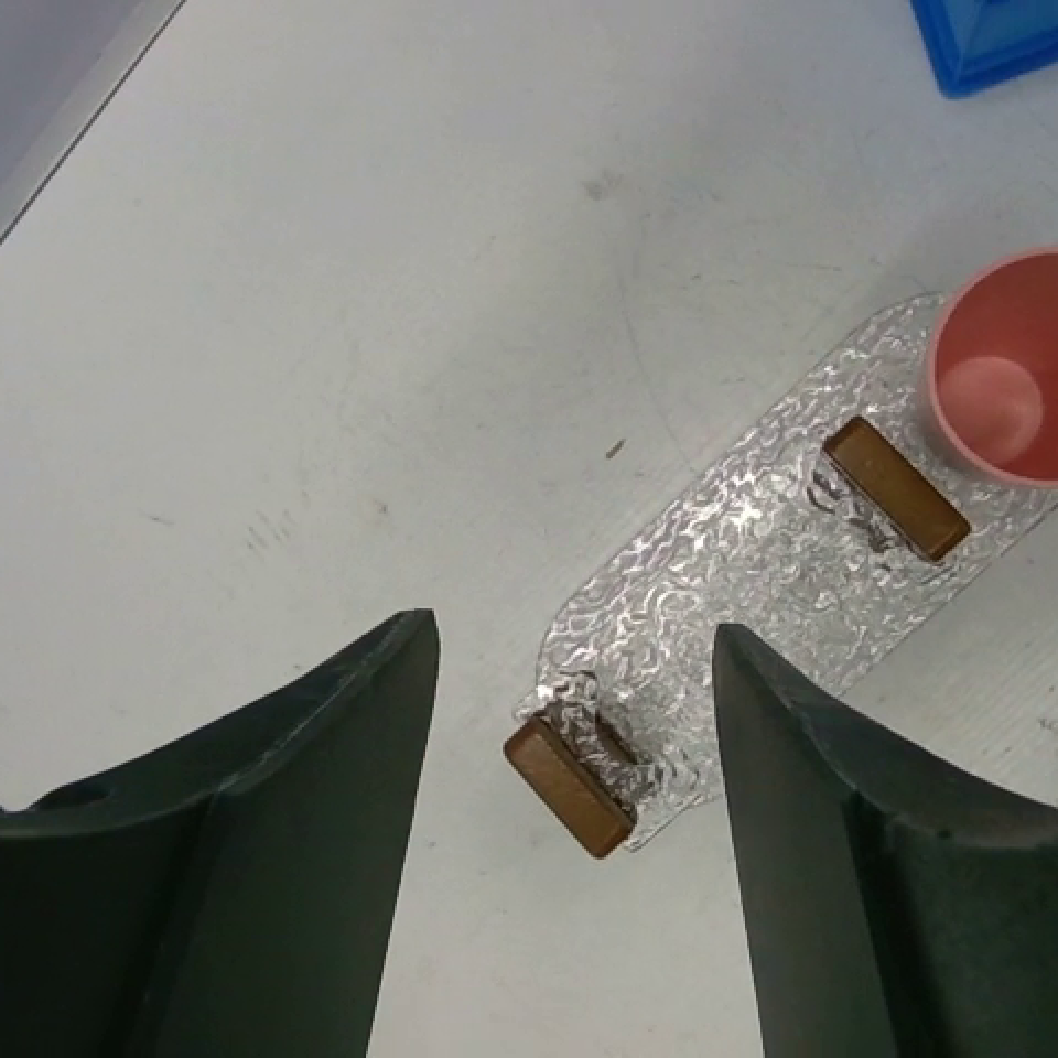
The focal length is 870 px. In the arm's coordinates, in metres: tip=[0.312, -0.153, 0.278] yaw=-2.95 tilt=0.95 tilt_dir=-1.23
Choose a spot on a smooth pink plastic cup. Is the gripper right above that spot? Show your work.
Smooth pink plastic cup: at (1056, 362)
Where the gripper would land: (715, 602)
Offset right in the image ~ 0.143 m
Offset up in the image ~ 0.100 m
Image right, in the arm's axes = (cos(yaw), sin(yaw)) = (cos(-2.95), sin(-2.95)) = (-0.982, -0.190)
Image up, in the arm's axes = (-sin(yaw), cos(yaw)) = (0.190, -0.982)
Move = offset right * image right + offset up * image up = 0.143 * (-0.982, -0.190) + 0.100 * (0.190, -0.982) = (-0.121, -0.125) m
New position = tip + move = (0.312, -0.153) + (-0.121, -0.125) = (0.191, -0.278) m
Length of the move = sqrt((-0.121)**2 + (-0.125)**2) = 0.174 m
Lined up (within 0.02 m)? 0.174 >= 0.02, so no
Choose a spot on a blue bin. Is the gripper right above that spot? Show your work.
Blue bin: at (984, 42)
Where the gripper would land: (715, 602)
Offset right in the image ~ 0.114 m
Offset up in the image ~ 0.231 m
Image right, in the arm's axes = (cos(yaw), sin(yaw)) = (cos(-2.95), sin(-2.95)) = (-0.982, -0.190)
Image up, in the arm's axes = (-sin(yaw), cos(yaw)) = (0.190, -0.982)
Move = offset right * image right + offset up * image up = 0.114 * (-0.982, -0.190) + 0.231 * (0.190, -0.982) = (-0.068, -0.249) m
New position = tip + move = (0.312, -0.153) + (-0.068, -0.249) = (0.244, -0.402) m
Length of the move = sqrt((-0.068)**2 + (-0.249)**2) = 0.258 m
Lined up (within 0.02 m)? 0.258 >= 0.02, so no
